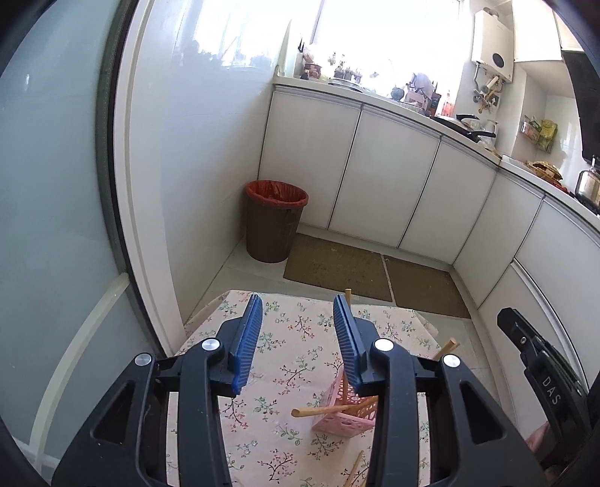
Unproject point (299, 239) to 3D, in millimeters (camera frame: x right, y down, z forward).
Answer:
(-1, -29, 1209)

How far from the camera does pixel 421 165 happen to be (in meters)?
0.935

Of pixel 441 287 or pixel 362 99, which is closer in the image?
pixel 362 99

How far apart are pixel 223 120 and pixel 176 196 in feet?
0.891

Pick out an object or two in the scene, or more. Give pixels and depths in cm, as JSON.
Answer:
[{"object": "floral tablecloth", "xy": [285, 360], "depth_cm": 37.6}]

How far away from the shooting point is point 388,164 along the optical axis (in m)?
0.965

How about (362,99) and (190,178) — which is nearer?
(190,178)

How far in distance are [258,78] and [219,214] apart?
52.1cm

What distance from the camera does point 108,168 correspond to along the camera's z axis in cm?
14.8

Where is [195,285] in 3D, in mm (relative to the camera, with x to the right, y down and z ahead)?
(-339, 131, 687)

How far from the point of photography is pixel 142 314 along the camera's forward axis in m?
0.252

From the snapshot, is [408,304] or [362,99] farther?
[408,304]

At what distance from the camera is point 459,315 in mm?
936

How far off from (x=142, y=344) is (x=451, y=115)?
190.8cm

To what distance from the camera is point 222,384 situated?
6.4 cm

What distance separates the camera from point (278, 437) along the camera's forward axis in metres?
0.252

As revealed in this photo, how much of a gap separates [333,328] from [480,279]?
37.62 inches

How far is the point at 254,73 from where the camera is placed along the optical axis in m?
0.622
